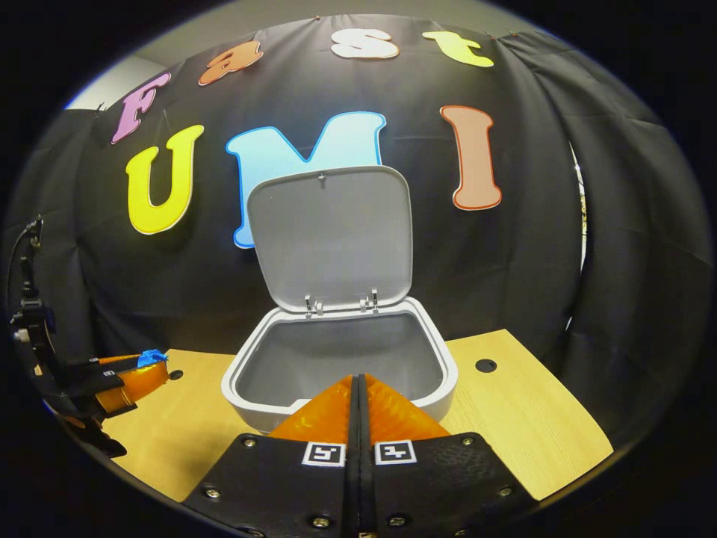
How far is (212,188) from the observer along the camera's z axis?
42.1cm

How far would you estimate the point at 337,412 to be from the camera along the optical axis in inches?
3.55

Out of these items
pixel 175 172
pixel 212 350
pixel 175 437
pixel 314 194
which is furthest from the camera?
pixel 212 350

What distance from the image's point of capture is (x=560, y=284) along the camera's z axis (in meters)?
0.549

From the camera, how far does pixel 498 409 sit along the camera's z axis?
348 mm

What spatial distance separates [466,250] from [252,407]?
519 mm

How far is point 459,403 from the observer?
0.393 metres

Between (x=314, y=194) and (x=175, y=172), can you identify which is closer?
(x=314, y=194)

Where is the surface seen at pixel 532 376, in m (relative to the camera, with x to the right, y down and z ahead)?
(0.413, 0.268, 0.415)

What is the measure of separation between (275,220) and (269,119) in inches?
13.28

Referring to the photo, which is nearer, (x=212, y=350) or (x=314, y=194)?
(x=314, y=194)

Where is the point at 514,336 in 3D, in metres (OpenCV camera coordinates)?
(0.481, 0.219, 0.617)

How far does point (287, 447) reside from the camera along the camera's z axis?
0.056 metres

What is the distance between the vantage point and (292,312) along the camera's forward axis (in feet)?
0.942

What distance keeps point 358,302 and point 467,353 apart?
43.6 cm

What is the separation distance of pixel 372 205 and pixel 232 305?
0.449 m

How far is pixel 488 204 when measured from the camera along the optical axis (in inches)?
18.60

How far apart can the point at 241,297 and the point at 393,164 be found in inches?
17.75

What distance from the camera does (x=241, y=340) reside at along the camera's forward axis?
556 millimetres

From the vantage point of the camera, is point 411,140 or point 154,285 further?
point 154,285

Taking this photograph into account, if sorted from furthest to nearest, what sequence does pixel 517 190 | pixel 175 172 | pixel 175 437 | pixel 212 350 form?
pixel 212 350 → pixel 517 190 → pixel 175 172 → pixel 175 437

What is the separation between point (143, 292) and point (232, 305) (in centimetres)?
32.2

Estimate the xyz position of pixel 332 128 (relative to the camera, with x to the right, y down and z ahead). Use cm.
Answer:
(-4.4, -29.6, 38.6)
